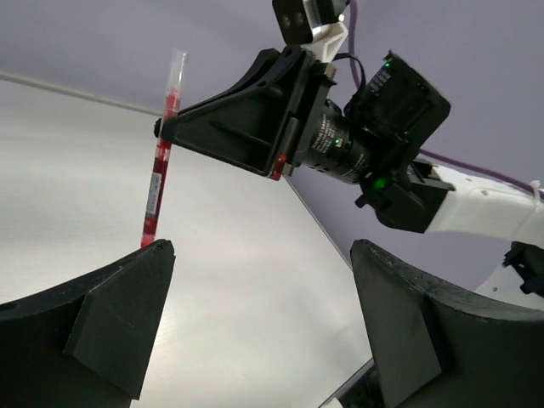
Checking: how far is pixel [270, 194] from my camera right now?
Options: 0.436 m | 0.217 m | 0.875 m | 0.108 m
0.875 m
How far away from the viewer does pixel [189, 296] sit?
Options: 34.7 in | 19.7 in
19.7 in
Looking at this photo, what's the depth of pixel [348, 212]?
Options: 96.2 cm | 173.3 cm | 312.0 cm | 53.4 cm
96.2 cm
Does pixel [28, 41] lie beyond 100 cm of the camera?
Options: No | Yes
No
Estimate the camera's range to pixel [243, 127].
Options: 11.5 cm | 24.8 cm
24.8 cm
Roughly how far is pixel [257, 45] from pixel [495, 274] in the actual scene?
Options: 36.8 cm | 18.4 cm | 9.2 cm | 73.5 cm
73.5 cm
